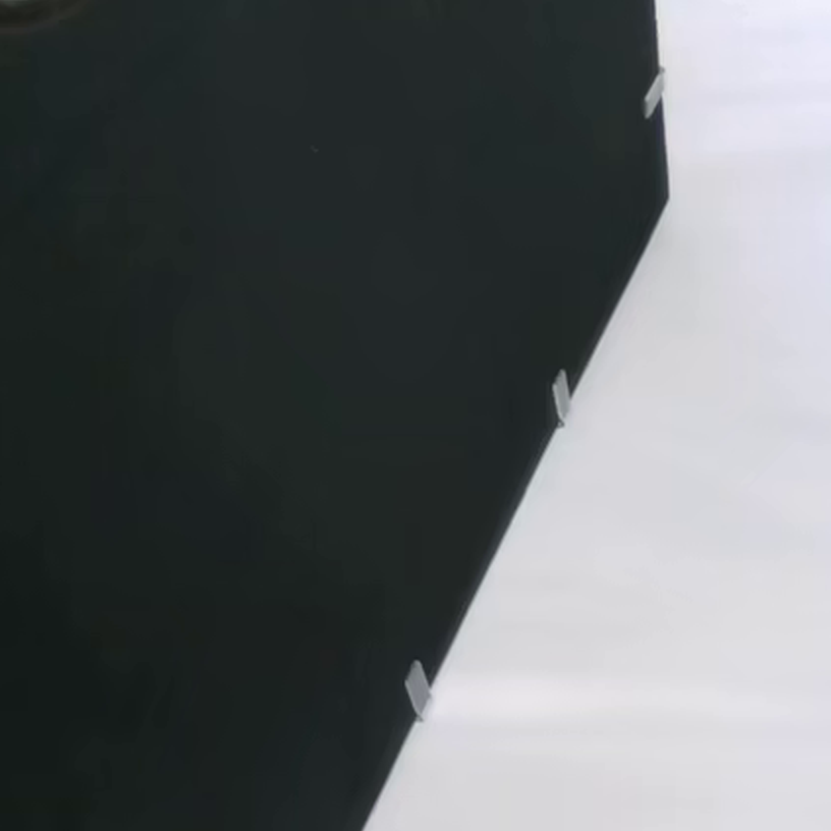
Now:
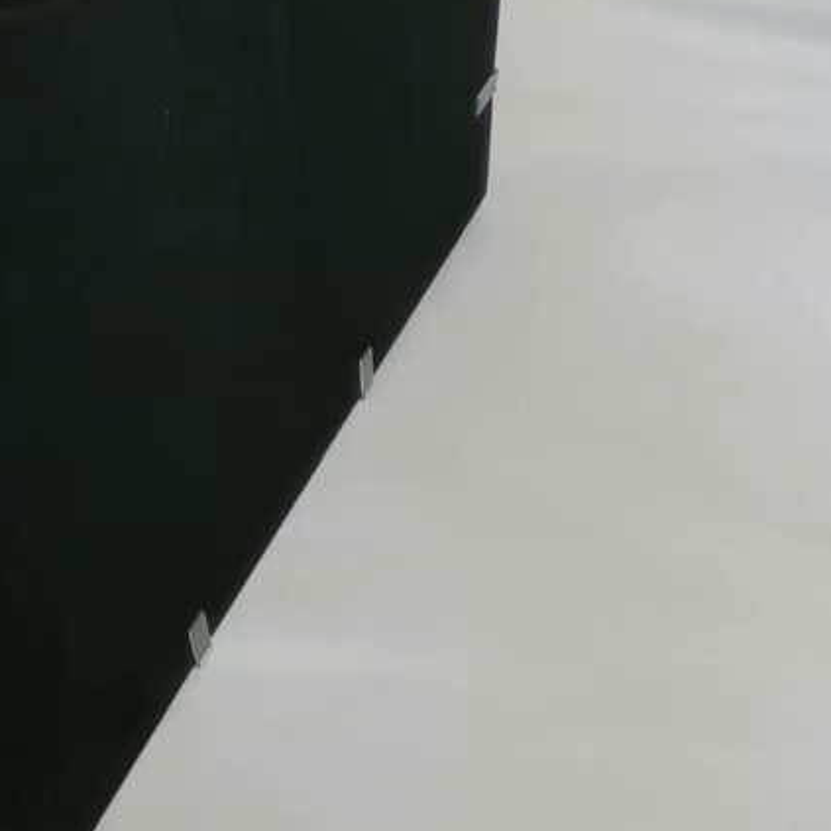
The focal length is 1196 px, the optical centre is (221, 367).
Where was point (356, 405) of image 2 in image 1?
[555, 433]
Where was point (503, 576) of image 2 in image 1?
[743, 598]
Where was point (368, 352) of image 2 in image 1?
[561, 376]
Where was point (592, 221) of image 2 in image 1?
[790, 210]
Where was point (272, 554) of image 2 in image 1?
[484, 597]
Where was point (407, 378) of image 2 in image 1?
[607, 398]
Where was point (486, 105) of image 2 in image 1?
[656, 105]
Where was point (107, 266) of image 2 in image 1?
[271, 312]
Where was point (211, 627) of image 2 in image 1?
[428, 677]
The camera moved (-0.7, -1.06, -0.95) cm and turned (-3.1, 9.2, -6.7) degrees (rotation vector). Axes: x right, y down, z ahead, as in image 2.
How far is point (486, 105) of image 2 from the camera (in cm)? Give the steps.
Same point in image 1: (656, 105)
Lens distortion: small
Corrected for the turn = (656, 105) rotated by (3.1, -9.2, 6.7) degrees = (483, 90)
Parallax in y = 90 − 105 = -15 px
Pixels from centre = 90 − 367 = -277 px
Depth = (focal length × move down − pixels from centre × move ahead) ÷ parallax = (1196 × (-1.06) − (-277) × (-0.95)) ÷ (-15) = (-1267.76 − 263.15) ÷ (-15) = -1530.91 ÷ (-15) = 102.1 cm
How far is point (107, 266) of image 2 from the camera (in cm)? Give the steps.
Same point in image 1: (271, 312)
Lens distortion: small
Corrected for the turn = (271, 312) rotated by (3.1, -9.2, 6.7) degrees = (88, 241)
Parallax in y = 241 − 266 = -25 px
Pixels from centre = 241 − 367 = -126 px
Depth = (focal length × move down − pixels from centre × move ahead) ÷ parallax = (1196 × (-1.06) − (-126) × (-0.95)) ÷ (-25) = (-1267.76 − 119.7) ÷ (-25) = -1387.46 ÷ (-25) = 55.5 cm
